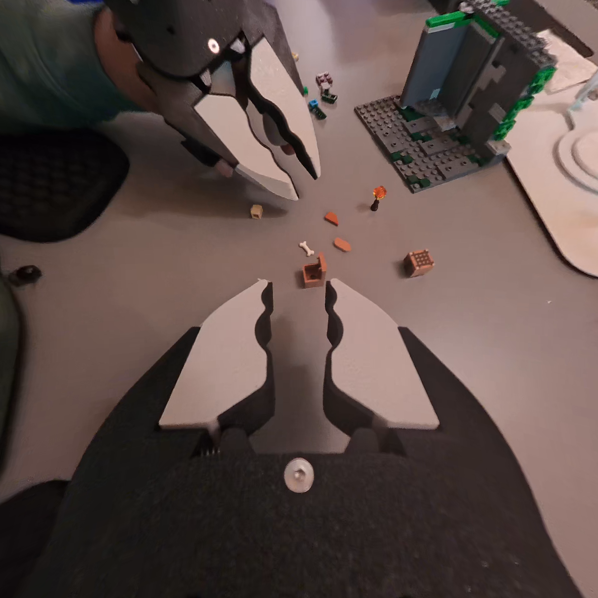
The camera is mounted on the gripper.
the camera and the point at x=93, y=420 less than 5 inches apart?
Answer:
no
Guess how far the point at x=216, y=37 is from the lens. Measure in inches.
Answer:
That's 6.0 inches.
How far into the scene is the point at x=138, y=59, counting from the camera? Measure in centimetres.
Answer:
Approximately 17.4 centimetres.
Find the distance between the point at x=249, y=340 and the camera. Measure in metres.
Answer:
It's 0.088 metres away.
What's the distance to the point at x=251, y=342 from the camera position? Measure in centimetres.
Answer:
8.7 centimetres from the camera.
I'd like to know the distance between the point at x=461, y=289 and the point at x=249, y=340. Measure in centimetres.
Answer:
About 19.1 centimetres apart.
